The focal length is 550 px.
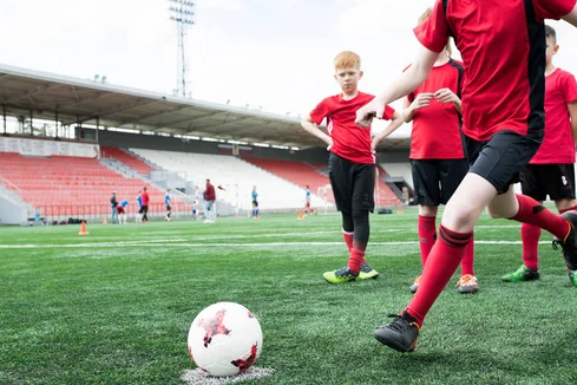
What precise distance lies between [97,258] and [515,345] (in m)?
6.48

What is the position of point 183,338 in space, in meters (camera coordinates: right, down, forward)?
(-0.54, 0.75, 2.87)

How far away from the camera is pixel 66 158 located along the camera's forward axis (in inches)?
1367

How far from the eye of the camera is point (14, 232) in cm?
1858

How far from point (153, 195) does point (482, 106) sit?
32.4m

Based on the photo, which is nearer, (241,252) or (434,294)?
(434,294)

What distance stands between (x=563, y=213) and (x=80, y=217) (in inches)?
1087

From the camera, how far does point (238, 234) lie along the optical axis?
500 inches

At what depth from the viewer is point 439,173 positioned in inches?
170

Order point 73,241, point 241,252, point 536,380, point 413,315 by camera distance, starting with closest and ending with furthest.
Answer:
point 536,380, point 413,315, point 241,252, point 73,241

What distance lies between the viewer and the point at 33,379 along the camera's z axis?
7.49 ft

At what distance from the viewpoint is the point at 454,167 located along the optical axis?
4230 mm

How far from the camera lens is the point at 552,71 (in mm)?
4410

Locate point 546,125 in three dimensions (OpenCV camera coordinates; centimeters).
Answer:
(205, -53, 435)

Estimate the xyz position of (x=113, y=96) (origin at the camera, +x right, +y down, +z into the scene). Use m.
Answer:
(-9.90, -5.45, 31.68)

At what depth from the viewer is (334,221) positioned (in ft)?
63.6

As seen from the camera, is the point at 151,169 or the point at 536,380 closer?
the point at 536,380

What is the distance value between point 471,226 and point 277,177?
43909mm

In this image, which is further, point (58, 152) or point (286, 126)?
point (286, 126)

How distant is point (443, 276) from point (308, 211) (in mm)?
31958

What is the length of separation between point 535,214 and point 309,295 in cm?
162

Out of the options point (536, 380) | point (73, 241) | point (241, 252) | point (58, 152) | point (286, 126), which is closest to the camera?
point (536, 380)

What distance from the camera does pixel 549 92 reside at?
4.40 metres
